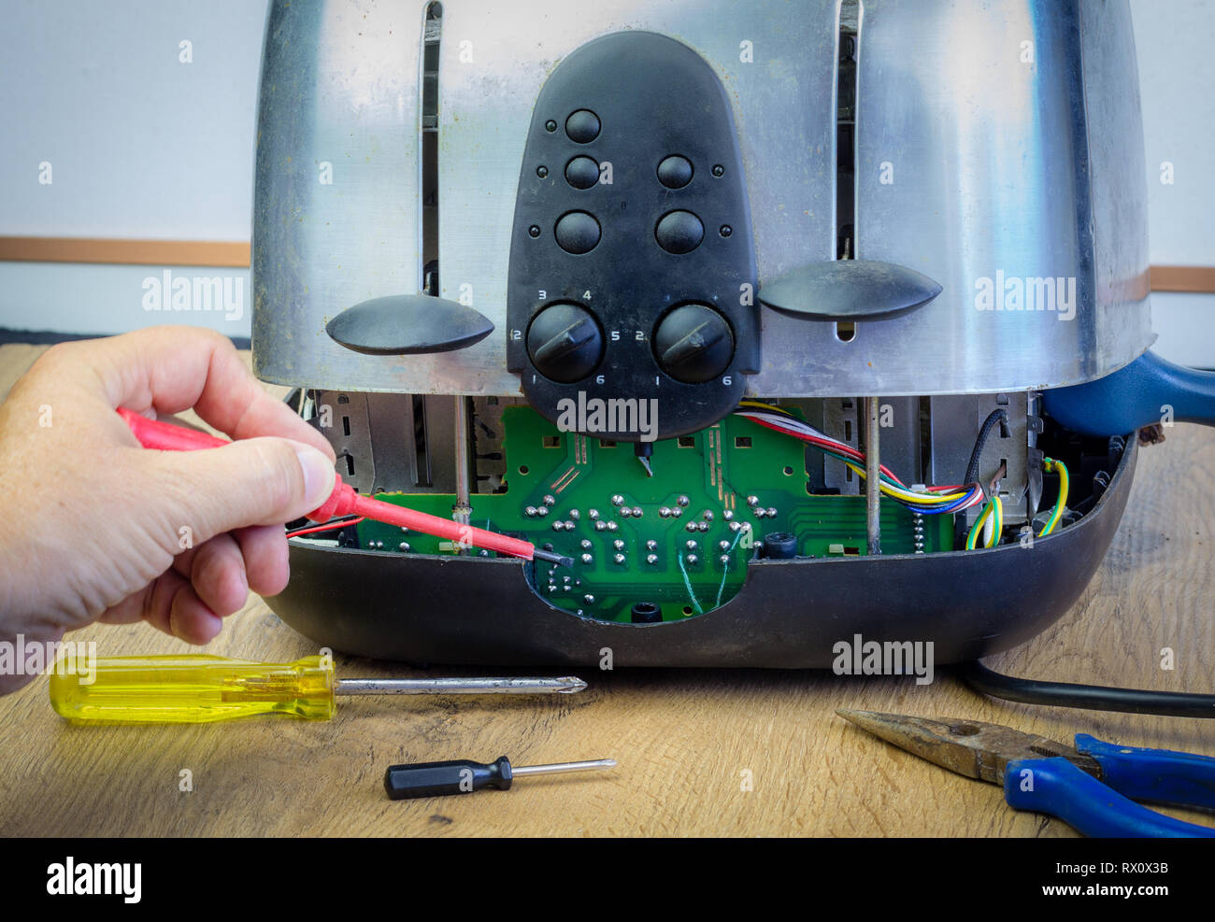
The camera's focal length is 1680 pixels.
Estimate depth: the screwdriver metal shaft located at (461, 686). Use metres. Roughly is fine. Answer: 0.53 metres
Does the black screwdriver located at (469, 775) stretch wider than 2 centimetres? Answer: No
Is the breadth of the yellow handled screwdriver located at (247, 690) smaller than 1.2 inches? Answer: Yes
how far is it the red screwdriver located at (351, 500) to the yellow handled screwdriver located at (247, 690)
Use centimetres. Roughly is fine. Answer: 8 centimetres
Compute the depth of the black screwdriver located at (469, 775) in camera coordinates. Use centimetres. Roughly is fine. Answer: 48 centimetres
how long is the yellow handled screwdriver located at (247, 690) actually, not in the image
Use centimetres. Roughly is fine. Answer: 17 centimetres
